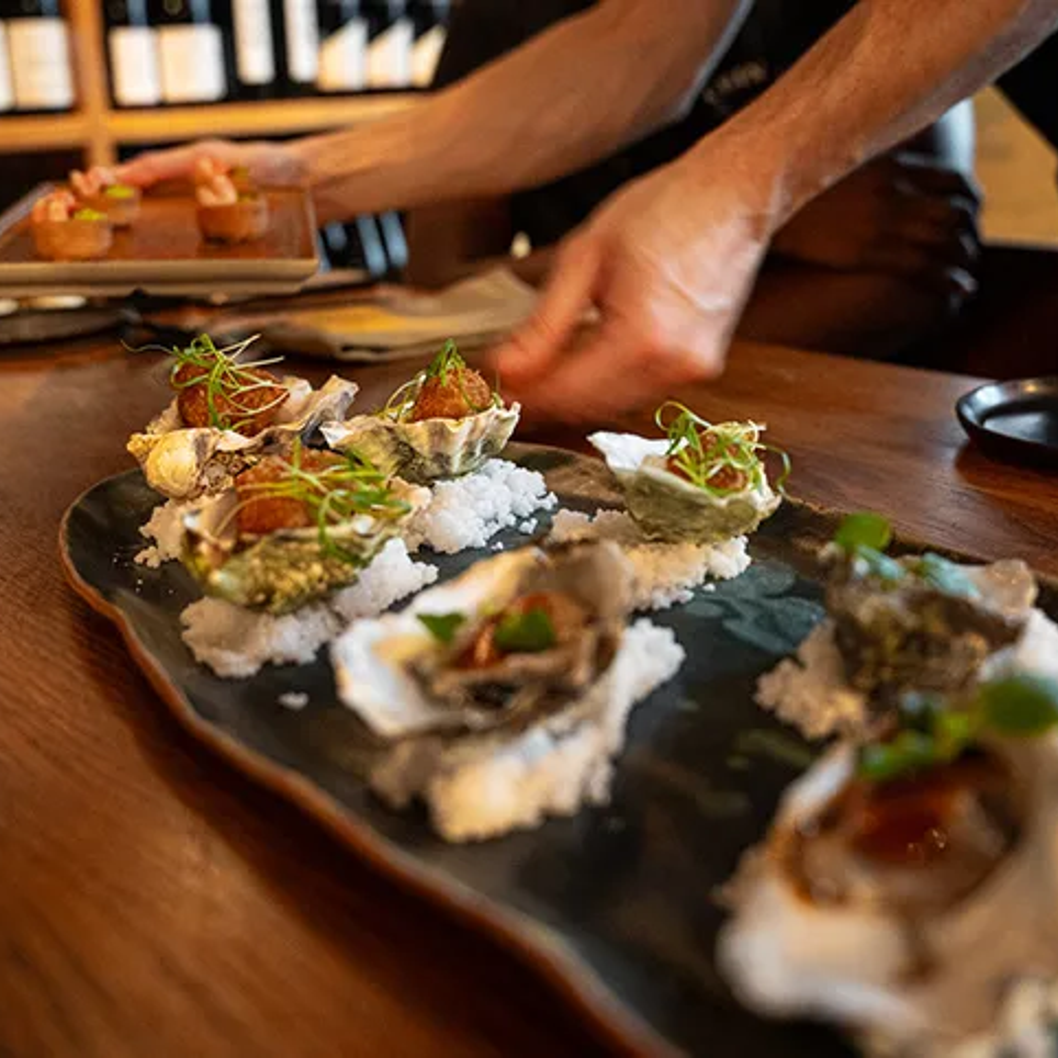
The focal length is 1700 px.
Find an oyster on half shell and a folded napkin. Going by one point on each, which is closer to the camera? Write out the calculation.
Oyster on half shell: at (503, 692), depth ~ 49.6 cm
Folded napkin: at (407, 321), depth ~ 106.3 cm
Compare the depths: 49.6 < 106.3
Closer: oyster on half shell
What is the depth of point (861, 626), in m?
0.508
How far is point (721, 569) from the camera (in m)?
0.606
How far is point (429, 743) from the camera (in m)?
0.478
